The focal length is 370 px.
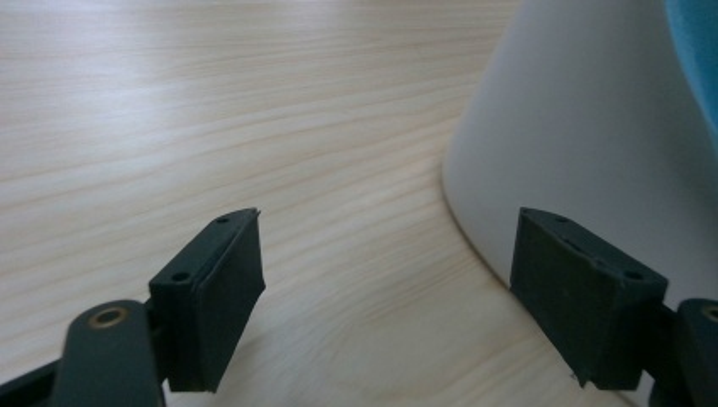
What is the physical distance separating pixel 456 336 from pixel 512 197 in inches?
2.12

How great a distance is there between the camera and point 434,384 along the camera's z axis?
0.400 ft

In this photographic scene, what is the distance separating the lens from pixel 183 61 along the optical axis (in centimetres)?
18.7

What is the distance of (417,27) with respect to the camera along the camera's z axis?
0.876 ft

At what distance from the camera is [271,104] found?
7.21 inches

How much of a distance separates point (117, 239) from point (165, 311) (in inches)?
3.12

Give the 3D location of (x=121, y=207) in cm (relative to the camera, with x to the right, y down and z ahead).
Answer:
(-8.6, 0.1, 13.2)

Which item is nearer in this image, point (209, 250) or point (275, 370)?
point (209, 250)

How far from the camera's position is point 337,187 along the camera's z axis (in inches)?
6.35

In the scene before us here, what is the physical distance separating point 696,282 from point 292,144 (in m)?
0.148

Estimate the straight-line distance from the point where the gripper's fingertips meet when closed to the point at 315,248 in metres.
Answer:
0.039

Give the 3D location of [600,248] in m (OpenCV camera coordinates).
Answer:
(0.048, 0.009, 0.072)

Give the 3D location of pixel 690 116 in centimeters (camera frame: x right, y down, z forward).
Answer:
(7.1, -1.9, 7.8)

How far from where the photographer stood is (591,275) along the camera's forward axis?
68 millimetres

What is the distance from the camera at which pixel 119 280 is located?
118 millimetres

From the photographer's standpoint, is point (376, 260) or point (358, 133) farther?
point (358, 133)

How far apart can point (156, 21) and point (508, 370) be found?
241 millimetres

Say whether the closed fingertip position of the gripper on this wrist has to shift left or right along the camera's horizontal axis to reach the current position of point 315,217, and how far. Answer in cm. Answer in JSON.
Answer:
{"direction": "left", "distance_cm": 2.7}

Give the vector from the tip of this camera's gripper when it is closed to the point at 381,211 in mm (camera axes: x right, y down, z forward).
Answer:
(0, -4, 46)

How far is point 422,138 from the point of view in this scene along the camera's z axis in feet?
0.638

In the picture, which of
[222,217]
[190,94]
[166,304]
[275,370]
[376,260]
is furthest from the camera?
[190,94]

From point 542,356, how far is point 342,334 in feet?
0.250

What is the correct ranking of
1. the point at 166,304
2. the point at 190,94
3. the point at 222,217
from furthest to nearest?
the point at 190,94 > the point at 222,217 > the point at 166,304

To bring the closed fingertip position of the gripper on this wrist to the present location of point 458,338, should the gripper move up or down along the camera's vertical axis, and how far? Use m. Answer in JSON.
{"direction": "down", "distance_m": 0.041}

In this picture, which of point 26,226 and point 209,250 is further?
point 26,226

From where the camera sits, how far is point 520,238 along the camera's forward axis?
91 millimetres
